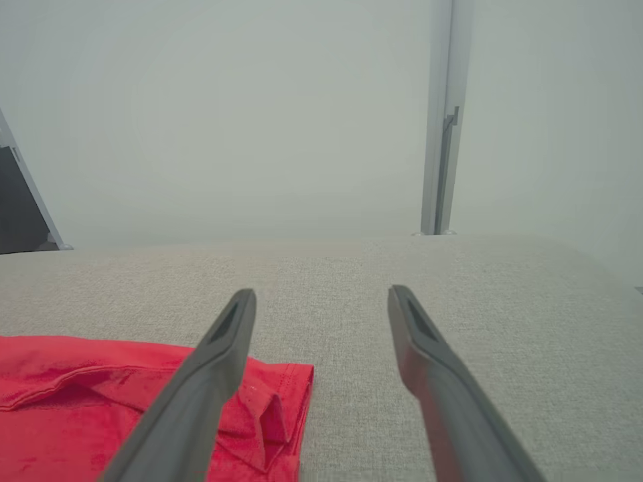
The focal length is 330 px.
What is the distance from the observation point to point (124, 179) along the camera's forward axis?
2.628 ft

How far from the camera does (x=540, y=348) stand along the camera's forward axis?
0.254m

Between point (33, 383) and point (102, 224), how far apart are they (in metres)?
0.740

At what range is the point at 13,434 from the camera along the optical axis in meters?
0.205

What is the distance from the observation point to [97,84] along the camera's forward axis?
71.5 centimetres

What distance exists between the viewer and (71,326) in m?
0.312

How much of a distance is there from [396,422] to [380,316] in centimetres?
10.3

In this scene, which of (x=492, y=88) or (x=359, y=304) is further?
(x=492, y=88)

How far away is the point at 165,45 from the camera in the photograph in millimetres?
671

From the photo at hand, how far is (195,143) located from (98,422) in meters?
0.648

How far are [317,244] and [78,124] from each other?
0.683 meters

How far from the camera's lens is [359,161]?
0.725m

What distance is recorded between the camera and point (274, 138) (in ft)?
2.376

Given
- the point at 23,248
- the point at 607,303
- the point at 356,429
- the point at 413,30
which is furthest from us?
the point at 23,248

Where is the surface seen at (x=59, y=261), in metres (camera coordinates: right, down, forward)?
(-0.388, 0.030, 0.477)

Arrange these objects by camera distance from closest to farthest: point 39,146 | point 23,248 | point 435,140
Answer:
point 435,140 → point 39,146 → point 23,248

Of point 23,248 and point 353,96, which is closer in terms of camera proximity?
point 353,96

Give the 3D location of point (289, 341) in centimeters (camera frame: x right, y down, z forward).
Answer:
(-2.7, 8.4, 27.1)

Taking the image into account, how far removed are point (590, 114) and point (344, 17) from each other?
19.67 inches

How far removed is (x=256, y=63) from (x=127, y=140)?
0.345m

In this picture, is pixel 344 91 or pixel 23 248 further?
pixel 23 248

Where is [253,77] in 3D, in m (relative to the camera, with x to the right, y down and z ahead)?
(-0.136, -0.325, 0.680)

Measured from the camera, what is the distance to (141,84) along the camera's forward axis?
70.6cm
